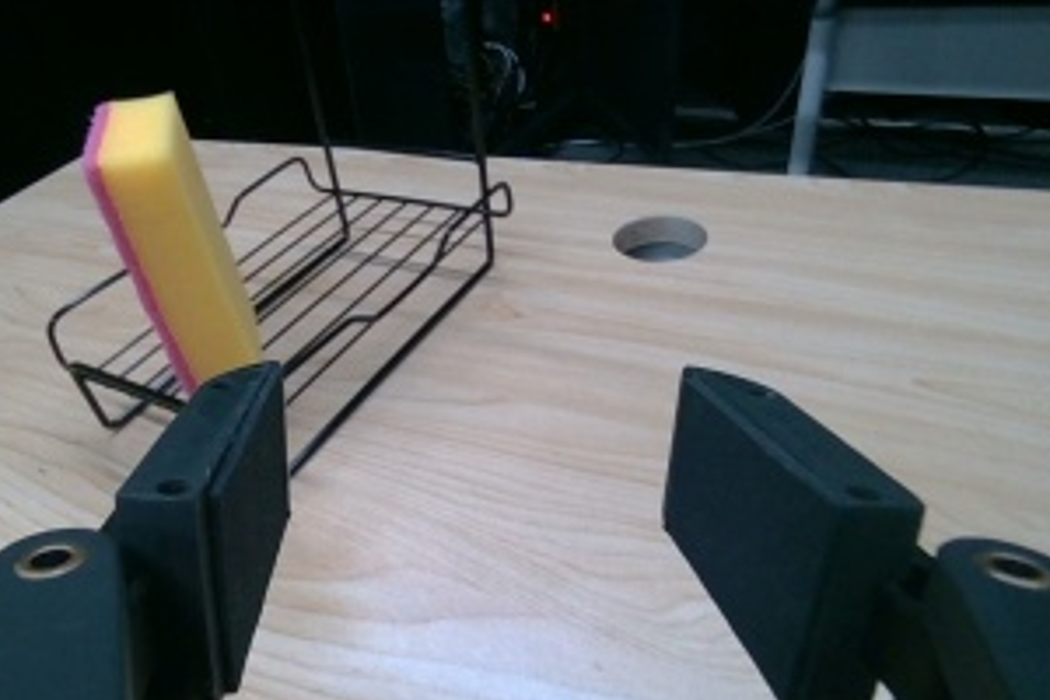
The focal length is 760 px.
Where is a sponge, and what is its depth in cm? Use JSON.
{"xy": [145, 176], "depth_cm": 24.9}
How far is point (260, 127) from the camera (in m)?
1.574
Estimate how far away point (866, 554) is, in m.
0.072
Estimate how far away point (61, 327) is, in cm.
46.8
